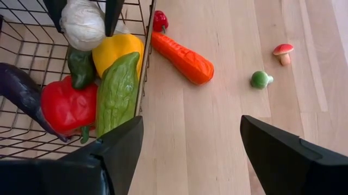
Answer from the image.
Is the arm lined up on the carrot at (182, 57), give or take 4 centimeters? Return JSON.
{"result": true}
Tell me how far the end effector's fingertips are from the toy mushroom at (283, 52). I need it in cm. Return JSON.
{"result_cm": 26.5}
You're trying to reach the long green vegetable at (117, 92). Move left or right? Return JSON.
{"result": "left"}
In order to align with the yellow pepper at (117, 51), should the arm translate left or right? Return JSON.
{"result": "left"}
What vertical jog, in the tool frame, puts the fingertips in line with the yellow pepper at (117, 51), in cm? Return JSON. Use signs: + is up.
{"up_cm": 3.1}
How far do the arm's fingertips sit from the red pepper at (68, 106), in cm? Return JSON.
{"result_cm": 18.1}
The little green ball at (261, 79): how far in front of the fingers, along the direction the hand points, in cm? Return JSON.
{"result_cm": 17.1}
